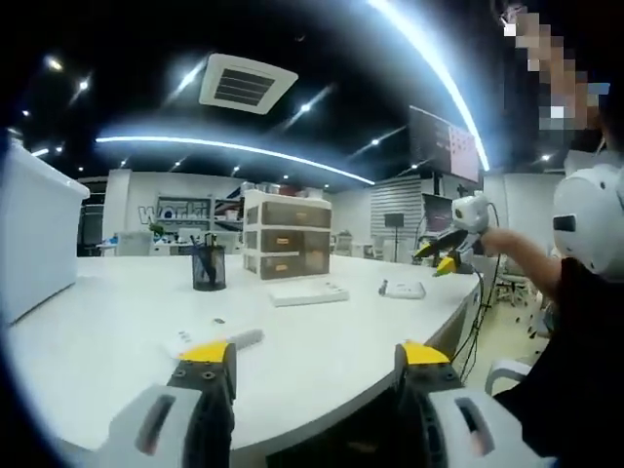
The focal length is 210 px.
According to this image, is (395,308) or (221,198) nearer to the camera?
(395,308)

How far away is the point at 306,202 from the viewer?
0.565m

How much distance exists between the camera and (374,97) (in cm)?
223.8

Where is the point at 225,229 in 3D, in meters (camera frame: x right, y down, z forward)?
(-2.335, -0.432, 4.922)

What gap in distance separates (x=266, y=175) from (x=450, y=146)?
5.323m

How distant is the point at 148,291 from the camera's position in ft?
1.070

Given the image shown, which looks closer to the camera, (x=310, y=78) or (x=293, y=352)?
(x=293, y=352)

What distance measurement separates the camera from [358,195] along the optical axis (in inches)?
233.02

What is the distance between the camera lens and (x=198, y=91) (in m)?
1.828

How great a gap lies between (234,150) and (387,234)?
4364 mm

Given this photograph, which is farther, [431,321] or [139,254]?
[139,254]

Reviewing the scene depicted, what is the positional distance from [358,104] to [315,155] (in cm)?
193.0

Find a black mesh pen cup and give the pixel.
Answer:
[208, 268]

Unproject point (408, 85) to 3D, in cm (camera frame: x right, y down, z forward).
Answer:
(116.6, -205.5, 182.6)

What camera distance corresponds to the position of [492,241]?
0.315 m

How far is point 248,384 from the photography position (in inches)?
5.32

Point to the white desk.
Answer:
(117, 341)

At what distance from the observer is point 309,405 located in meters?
0.118

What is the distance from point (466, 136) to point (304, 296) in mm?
1373
